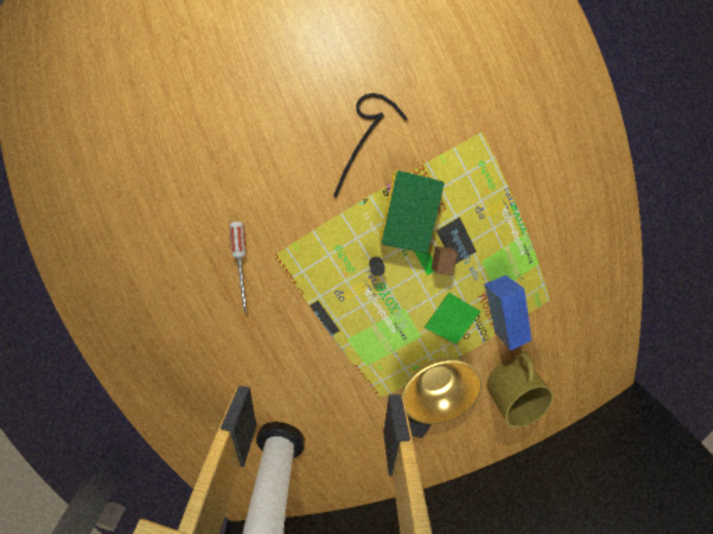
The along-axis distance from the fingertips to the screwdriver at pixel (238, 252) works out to 28.4cm.
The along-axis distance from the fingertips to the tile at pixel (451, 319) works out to 29.8cm.
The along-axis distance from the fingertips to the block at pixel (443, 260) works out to 27.3cm.
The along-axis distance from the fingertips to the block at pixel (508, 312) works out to 24.3cm.
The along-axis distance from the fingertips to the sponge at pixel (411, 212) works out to 27.1cm.
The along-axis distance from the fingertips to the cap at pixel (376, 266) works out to 27.4cm.
